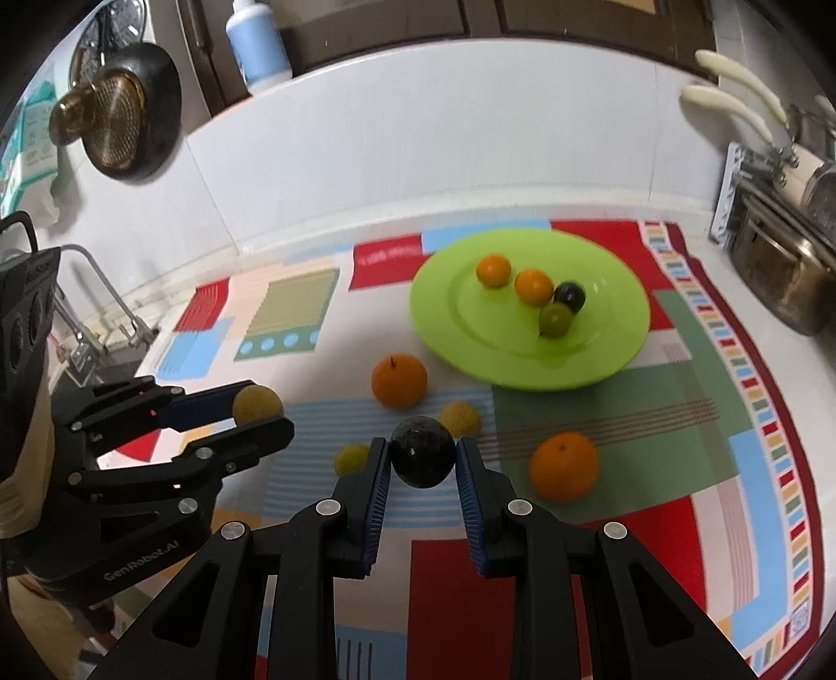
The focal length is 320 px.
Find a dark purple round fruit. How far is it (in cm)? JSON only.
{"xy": [422, 447], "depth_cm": 11.0}
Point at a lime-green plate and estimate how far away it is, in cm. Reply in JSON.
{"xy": [480, 329], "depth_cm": 26.5}
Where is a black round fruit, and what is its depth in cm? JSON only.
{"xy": [570, 293], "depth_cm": 24.1}
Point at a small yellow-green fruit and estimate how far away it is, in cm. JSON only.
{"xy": [256, 402], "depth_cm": 13.4}
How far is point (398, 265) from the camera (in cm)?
35.3
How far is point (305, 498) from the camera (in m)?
0.198
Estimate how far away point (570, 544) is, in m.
0.063
